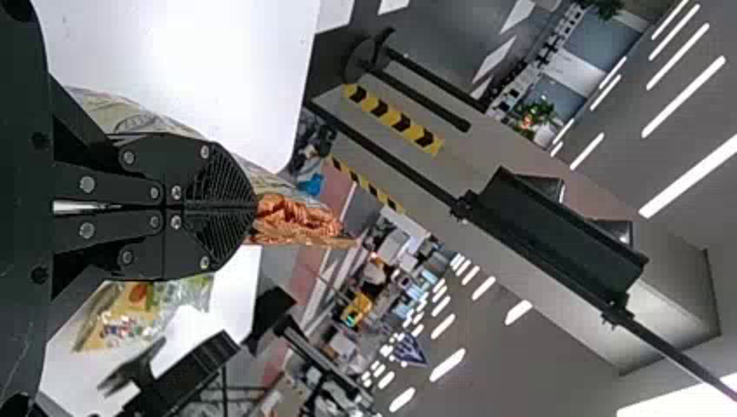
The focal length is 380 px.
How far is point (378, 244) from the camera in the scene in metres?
7.360

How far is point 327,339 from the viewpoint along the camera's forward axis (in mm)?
12084

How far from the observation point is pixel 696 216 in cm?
298.0

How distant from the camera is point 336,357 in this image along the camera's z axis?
12.272 metres

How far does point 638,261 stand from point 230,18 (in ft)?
5.626

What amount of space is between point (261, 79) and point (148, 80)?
20.1 cm

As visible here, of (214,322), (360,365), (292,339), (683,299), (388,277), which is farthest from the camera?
(360,365)

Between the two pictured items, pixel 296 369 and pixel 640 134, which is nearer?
pixel 640 134

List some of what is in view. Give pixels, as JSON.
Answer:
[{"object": "orange bag", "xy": [299, 223]}]

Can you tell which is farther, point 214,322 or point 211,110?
point 214,322

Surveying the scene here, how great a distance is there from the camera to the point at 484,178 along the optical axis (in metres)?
2.496

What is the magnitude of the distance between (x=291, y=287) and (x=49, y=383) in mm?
4316

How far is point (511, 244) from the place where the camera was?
5.372 ft

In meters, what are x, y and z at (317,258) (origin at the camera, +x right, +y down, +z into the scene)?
(-0.701, 0.701, 5.154)

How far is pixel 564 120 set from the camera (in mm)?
13803

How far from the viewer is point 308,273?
5.277 metres

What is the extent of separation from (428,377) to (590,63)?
11.630 metres

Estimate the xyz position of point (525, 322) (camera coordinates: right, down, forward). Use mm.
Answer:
(2086, 1538, 4988)
